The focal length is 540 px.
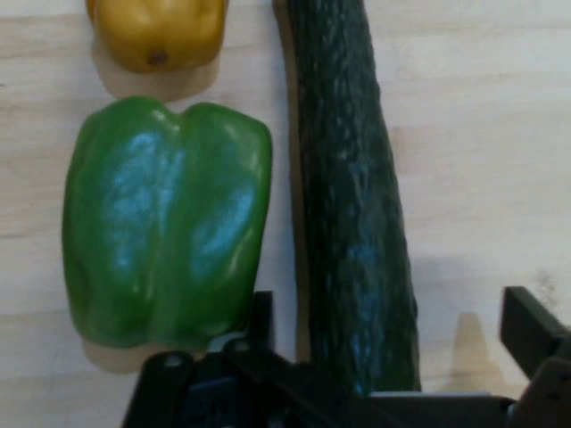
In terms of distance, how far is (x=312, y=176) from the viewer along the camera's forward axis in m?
0.208

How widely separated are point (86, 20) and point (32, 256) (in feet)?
0.390

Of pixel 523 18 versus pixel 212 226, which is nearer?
pixel 212 226

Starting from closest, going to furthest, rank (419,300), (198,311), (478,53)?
1. (198,311)
2. (419,300)
3. (478,53)

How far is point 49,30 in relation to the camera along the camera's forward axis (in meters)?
0.259

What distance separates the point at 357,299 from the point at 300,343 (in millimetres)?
44

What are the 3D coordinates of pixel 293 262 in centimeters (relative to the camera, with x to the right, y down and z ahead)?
(0.3, 2.1, 22.4)

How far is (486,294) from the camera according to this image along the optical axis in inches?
8.75

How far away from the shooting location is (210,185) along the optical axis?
0.519 ft

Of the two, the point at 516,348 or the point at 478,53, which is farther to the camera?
the point at 478,53

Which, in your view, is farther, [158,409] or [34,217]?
[34,217]

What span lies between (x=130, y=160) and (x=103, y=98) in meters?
0.106

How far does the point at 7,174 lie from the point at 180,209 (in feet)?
0.386

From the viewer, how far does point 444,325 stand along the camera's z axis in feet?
0.712

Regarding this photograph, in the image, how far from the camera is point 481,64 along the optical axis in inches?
10.35

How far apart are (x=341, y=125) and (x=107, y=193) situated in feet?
0.310

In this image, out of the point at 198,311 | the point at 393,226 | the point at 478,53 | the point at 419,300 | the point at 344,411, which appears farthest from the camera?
the point at 478,53

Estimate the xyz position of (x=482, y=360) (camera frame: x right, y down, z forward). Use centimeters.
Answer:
(7.7, 5.8, 21.3)

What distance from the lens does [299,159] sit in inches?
9.50

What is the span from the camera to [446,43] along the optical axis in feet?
0.874

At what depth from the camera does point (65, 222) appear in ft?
0.514

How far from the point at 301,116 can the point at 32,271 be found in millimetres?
125

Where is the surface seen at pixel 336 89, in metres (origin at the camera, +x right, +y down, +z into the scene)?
(0.020, -0.049, 0.214)
